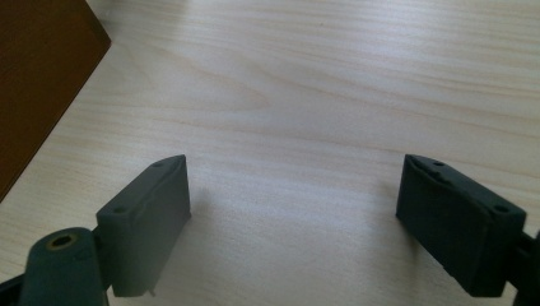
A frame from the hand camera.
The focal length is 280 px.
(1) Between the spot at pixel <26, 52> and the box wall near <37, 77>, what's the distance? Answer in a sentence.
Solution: From the spot at pixel <26, 52> to the box wall near <37, 77> it is 0.4 inches.
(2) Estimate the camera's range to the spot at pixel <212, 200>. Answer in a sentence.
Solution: The spot at pixel <212, 200> sits 4.2 inches from the camera.
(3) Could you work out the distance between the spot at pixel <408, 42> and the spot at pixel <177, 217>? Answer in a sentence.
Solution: Going straight from the spot at pixel <408, 42> to the spot at pixel <177, 217> covers 5.4 inches.
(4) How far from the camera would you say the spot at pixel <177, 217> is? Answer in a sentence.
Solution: The range from the camera to the spot at pixel <177, 217> is 3.4 inches.
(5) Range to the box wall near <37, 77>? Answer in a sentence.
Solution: Relative to the camera, the box wall near <37, 77> sits at a depth of 4.3 inches.
